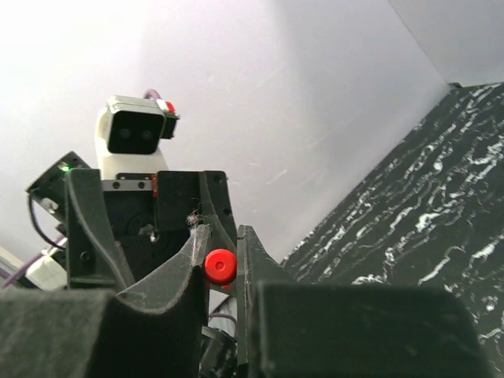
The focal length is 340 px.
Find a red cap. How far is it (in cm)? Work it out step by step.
Pixel: (220, 264)
Edge pixels: (220, 249), (220, 284)
Size in pixels = 284 - 249 = 35 px
Actual size ~ 1.1 cm
Depth = focal length * actual size / size in pixels = 340 * 1.1 / 35 = 10.7 cm
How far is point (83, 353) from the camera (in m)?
0.033
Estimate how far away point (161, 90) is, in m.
0.742
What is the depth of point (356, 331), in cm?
3.2
